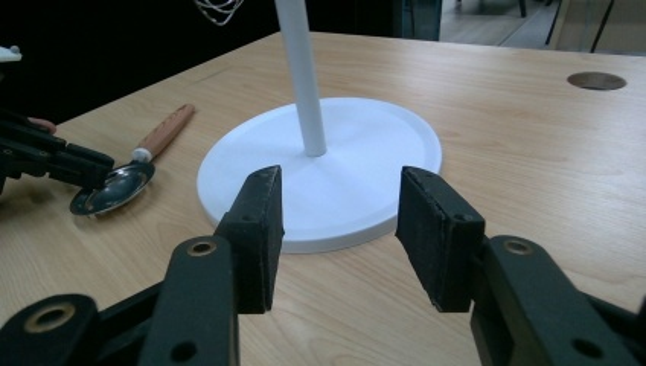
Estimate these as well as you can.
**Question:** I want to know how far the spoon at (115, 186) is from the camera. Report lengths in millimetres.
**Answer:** 275

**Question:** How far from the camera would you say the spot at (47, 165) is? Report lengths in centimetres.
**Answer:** 26.9

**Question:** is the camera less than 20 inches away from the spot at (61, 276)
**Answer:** Yes.

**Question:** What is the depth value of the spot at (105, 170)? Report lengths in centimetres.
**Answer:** 29.2

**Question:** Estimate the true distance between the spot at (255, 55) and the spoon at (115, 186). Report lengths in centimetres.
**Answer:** 38.0

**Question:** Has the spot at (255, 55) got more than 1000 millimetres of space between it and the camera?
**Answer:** No.

